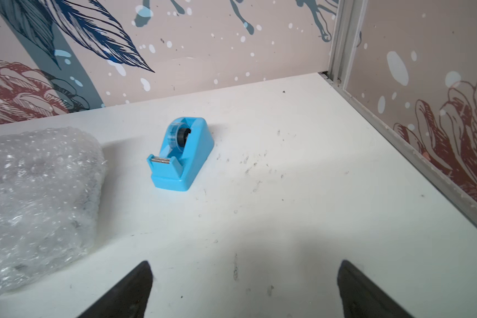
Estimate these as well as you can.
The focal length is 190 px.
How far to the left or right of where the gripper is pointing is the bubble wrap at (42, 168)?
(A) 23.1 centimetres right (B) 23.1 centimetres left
B
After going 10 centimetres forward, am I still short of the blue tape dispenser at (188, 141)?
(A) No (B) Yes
B
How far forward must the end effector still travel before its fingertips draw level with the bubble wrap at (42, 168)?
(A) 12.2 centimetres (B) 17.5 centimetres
A
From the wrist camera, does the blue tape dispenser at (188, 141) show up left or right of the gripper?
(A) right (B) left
B
